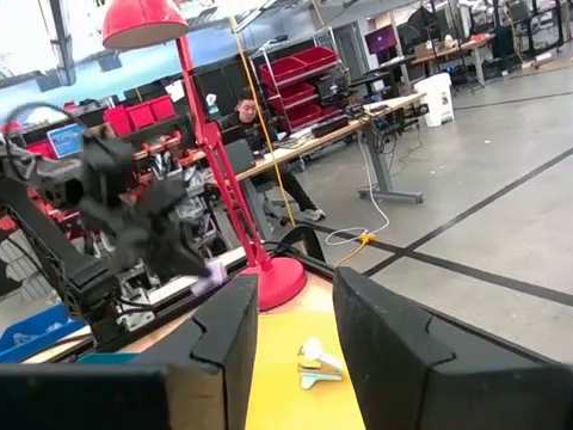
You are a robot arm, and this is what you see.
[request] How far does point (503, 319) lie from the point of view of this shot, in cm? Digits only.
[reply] 164.2
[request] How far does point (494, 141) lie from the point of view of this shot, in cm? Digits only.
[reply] 381.4
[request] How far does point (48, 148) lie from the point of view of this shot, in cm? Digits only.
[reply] 200.4
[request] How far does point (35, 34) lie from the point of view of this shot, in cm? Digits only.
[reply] 400.6
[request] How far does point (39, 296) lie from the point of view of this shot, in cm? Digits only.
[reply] 248.6
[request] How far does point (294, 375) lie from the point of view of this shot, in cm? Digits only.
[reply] 47.8
